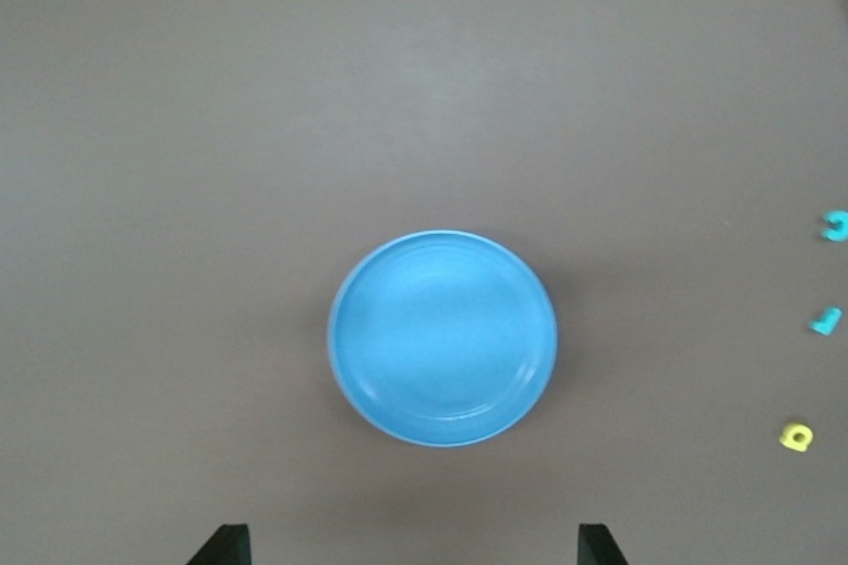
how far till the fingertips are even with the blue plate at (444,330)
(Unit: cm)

Roughly 34.0cm ahead of the tips.

